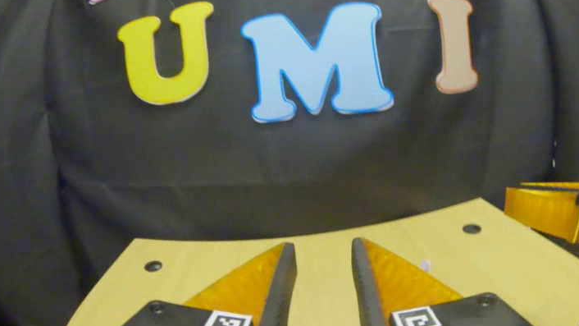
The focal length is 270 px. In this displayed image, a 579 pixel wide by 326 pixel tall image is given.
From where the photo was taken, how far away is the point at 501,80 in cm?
49.0

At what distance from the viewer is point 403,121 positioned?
1.743 ft

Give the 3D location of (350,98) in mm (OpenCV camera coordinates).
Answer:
(125, -148, 505)

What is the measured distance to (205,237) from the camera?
1.984 ft

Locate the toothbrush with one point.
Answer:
(424, 264)

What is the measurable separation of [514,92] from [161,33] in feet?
3.02

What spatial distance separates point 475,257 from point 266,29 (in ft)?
2.23

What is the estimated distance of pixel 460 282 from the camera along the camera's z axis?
1.130 ft

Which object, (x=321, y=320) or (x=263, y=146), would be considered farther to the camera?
(x=263, y=146)

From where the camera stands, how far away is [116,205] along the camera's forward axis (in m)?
0.57

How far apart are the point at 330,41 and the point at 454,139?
0.41 metres

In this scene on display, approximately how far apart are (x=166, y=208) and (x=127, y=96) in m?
0.31

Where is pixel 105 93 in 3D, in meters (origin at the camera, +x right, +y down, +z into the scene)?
(-0.450, -0.166, 0.487)

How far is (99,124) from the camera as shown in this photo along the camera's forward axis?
50.7cm

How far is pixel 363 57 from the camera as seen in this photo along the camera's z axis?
1.572 feet

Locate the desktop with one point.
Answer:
(180, 271)

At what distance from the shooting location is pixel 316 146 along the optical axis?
1.777ft

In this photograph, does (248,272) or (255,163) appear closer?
(248,272)

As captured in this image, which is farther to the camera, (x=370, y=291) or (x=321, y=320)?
(x=321, y=320)
